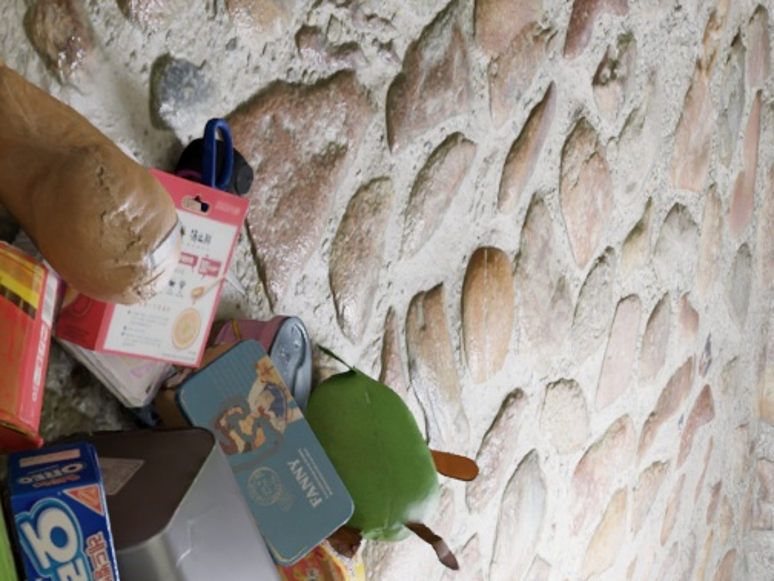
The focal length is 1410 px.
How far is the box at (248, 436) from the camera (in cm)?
110.1
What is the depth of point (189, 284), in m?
0.953
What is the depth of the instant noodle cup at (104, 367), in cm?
102.5
